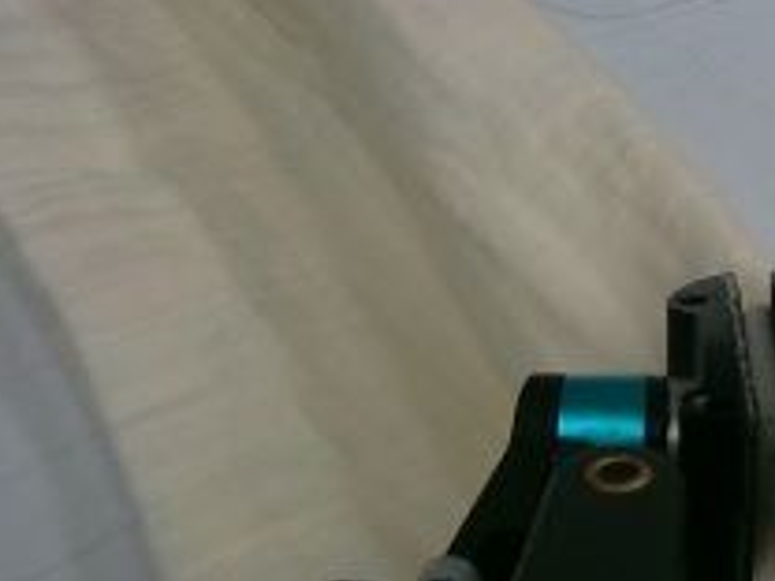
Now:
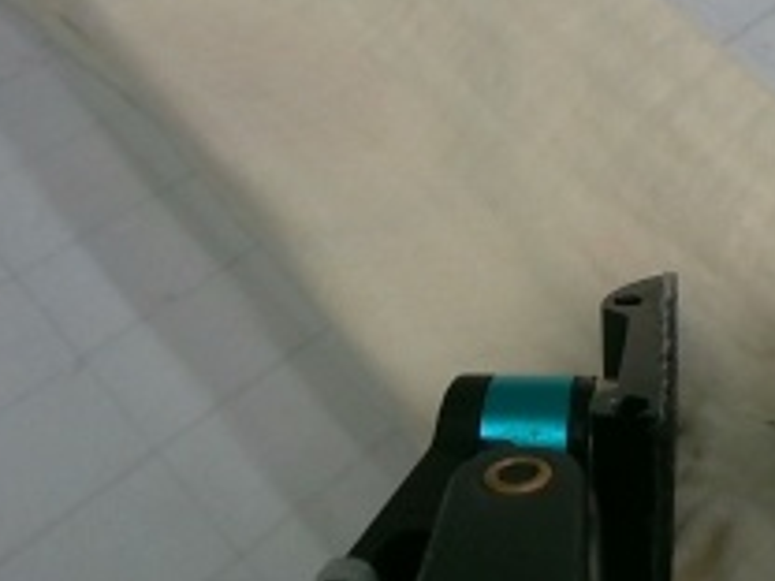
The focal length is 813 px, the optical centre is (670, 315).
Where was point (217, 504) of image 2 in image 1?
out of view
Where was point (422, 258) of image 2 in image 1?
[227, 471]
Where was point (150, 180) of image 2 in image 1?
[5, 366]
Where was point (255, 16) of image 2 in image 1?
[144, 221]
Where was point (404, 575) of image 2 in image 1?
on the gripper
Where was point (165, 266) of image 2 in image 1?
out of view
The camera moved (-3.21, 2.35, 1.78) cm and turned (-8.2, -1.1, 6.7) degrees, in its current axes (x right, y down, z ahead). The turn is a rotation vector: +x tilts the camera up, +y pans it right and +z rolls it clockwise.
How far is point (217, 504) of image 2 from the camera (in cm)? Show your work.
In image 1: out of view, so can't triangulate
Estimated depth ≈ 10.3 cm
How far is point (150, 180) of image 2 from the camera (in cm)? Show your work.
In image 1: (5, 366)
Lens distortion: too large to triangulate
Estimated depth ≈ 12.8 cm
